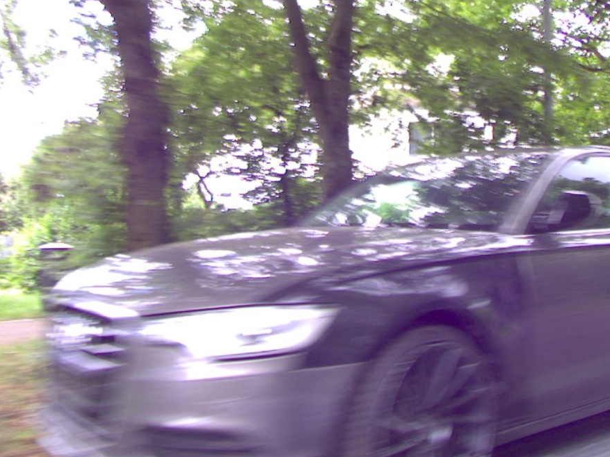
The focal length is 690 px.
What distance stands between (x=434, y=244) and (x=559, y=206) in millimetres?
778

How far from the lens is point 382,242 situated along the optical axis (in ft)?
8.09

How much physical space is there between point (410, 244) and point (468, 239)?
0.24 metres

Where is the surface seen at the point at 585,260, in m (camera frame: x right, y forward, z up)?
(1.18, 2.87, -0.13)

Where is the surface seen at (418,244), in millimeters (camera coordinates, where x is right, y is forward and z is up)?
(405, 2429, -54)

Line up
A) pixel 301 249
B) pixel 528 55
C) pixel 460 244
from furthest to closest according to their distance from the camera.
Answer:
pixel 528 55 → pixel 460 244 → pixel 301 249

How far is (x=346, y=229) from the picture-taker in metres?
2.75

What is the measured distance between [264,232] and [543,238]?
1137 millimetres

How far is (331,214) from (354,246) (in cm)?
137

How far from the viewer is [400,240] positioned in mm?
2528

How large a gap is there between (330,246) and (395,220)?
2.71ft

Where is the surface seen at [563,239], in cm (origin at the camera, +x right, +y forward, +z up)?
(109, 290, -4)

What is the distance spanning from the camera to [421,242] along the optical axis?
8.26 ft

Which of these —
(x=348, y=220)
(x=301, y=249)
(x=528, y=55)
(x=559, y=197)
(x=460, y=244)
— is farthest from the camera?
(x=528, y=55)

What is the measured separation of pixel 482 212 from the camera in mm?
2990

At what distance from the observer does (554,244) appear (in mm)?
2817

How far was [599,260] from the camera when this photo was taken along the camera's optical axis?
9.82 feet

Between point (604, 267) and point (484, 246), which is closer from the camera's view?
point (484, 246)

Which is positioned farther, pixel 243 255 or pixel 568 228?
pixel 568 228

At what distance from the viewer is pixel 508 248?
8.67 feet

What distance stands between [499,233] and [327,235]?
663 mm

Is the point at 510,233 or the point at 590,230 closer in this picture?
the point at 510,233

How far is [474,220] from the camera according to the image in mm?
3003
